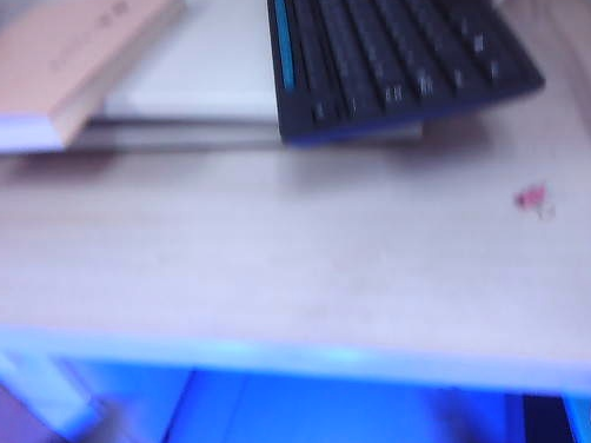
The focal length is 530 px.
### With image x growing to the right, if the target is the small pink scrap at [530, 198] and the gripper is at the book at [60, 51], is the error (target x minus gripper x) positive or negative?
positive

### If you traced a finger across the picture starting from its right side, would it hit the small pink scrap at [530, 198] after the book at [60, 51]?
no

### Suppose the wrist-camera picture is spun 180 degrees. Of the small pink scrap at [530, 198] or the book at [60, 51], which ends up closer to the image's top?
the small pink scrap

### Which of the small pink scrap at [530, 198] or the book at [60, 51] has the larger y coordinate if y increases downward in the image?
the small pink scrap

